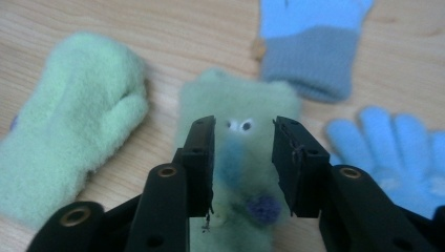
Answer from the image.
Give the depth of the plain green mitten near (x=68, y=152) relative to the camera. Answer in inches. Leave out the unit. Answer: 4.9
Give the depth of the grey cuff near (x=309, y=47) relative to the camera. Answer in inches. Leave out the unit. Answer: 6.1
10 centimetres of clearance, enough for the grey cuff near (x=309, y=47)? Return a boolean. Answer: True
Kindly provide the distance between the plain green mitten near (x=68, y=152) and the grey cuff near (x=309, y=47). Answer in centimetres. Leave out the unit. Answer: 16.3
